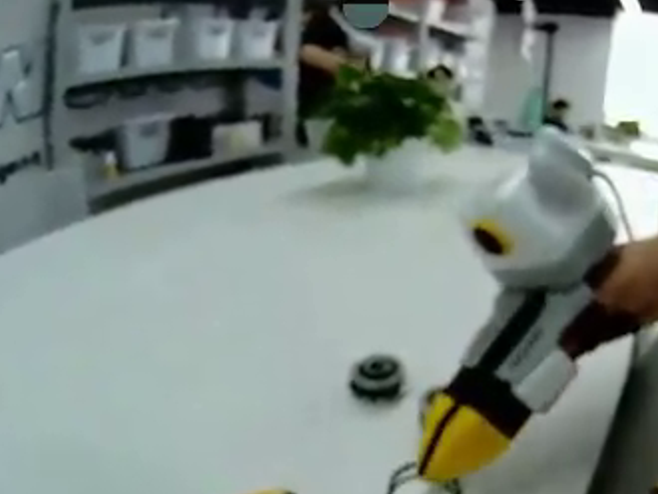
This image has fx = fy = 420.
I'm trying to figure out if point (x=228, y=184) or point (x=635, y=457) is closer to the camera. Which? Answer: Point (x=635, y=457)
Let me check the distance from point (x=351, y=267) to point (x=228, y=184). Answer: Roughly 2.5 feet
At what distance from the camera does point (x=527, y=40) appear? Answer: Roughly 6.1 feet
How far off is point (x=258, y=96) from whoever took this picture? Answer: Roughly 9.9 feet
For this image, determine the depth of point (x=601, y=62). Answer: Roughly 13.5 feet
